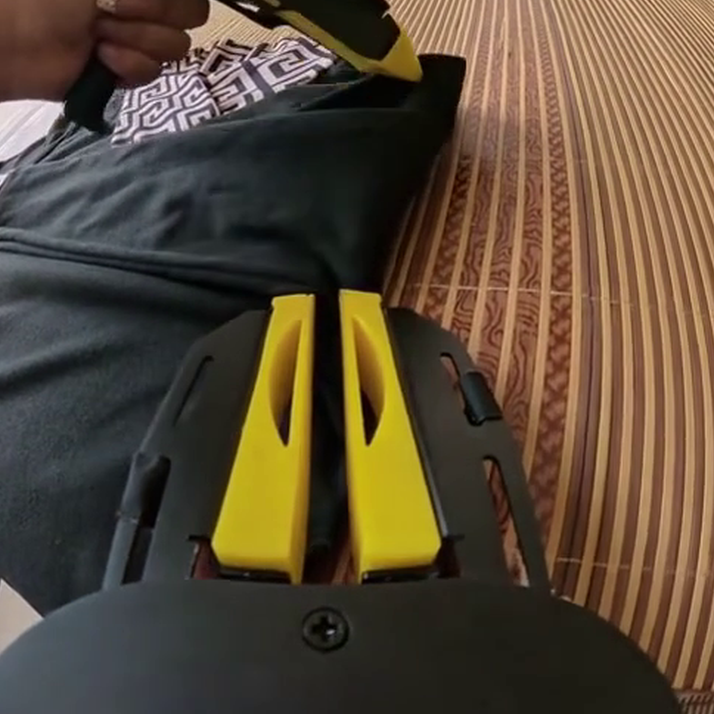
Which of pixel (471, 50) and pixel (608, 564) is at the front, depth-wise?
pixel (608, 564)

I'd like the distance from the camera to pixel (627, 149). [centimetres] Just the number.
22.0

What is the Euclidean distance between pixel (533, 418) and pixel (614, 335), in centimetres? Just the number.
5.6

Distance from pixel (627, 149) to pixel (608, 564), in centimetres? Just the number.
24.6

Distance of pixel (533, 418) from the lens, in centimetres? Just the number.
15.8

